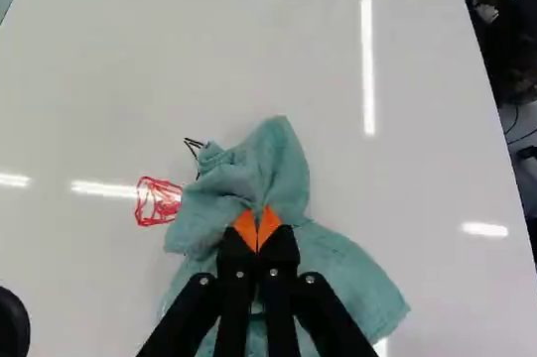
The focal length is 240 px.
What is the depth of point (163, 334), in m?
0.10
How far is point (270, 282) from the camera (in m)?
0.12
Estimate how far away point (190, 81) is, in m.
0.26
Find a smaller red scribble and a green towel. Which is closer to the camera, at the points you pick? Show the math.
Smaller red scribble: pixel (159, 195), depth ≈ 22.7 cm
Green towel: pixel (260, 173), depth ≈ 20.6 cm
Depths: 20.6 < 22.7
Closer: green towel
